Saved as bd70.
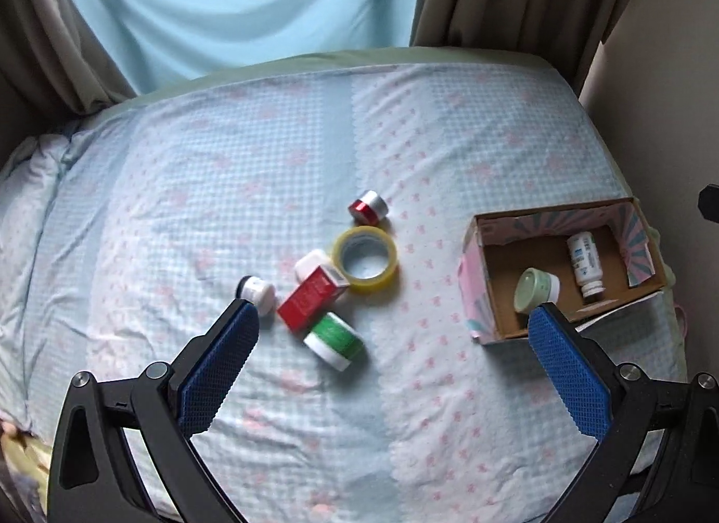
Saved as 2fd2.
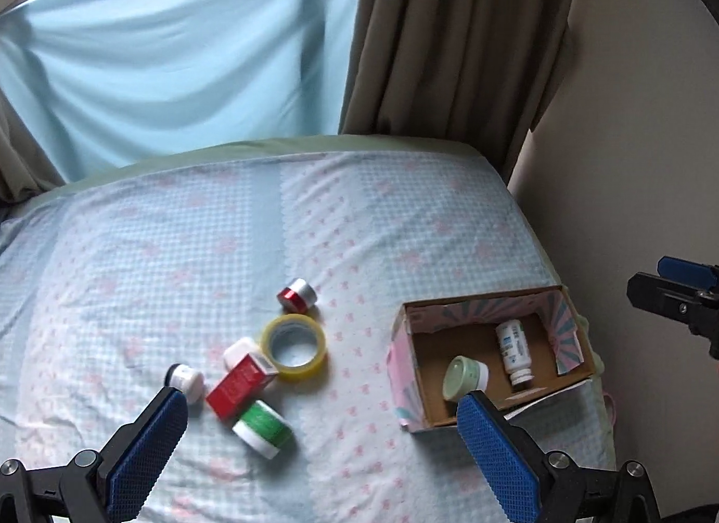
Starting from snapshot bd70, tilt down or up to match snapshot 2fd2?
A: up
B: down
A
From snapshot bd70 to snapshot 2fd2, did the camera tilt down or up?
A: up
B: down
A
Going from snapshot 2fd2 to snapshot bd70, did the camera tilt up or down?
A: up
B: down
B
